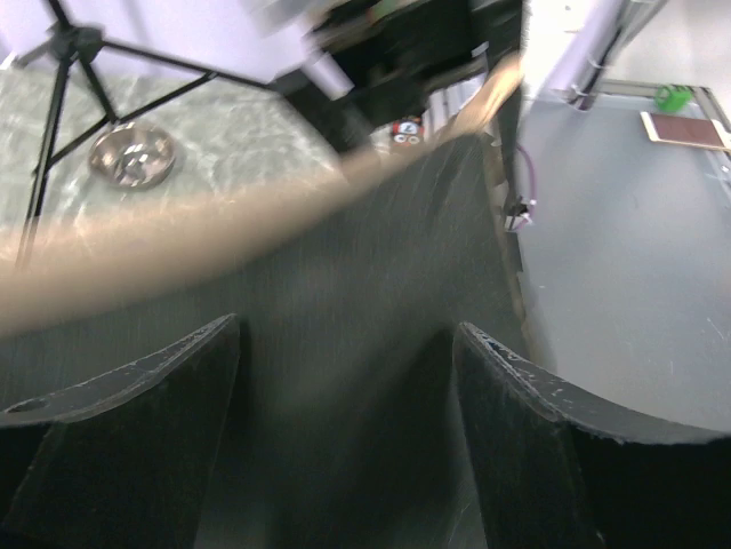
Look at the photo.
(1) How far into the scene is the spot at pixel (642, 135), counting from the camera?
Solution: Roughly 783 mm
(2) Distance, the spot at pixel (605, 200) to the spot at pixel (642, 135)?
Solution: Roughly 195 mm
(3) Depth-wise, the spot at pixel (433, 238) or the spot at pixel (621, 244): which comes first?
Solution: The spot at pixel (433, 238)
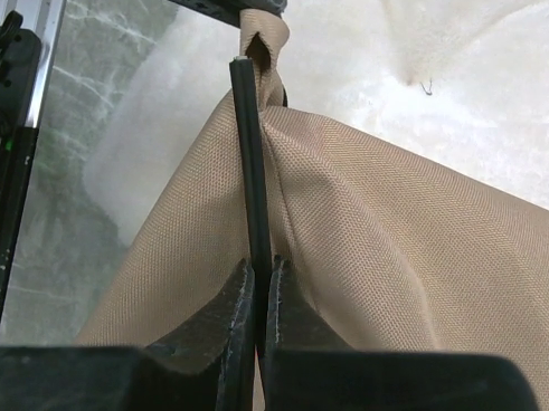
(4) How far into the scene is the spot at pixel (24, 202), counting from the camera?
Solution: Roughly 358 mm
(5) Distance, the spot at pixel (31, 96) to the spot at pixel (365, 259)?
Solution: Roughly 352 mm
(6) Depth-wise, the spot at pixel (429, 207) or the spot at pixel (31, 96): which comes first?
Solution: The spot at pixel (429, 207)
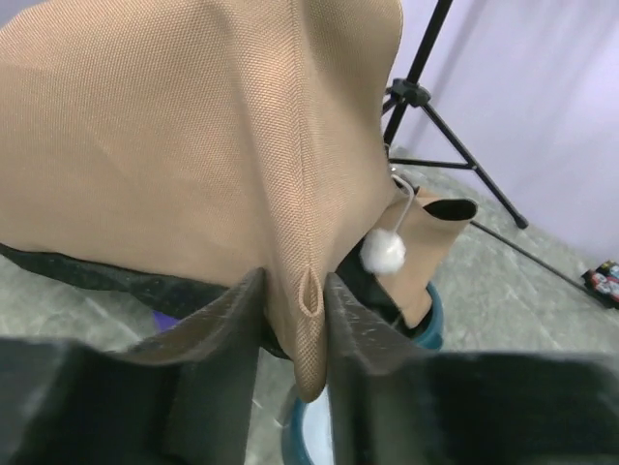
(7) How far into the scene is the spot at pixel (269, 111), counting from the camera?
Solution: Roughly 118 mm
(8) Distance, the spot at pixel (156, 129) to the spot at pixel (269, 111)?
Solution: Roughly 51 mm
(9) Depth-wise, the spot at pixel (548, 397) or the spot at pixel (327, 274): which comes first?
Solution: The spot at pixel (548, 397)
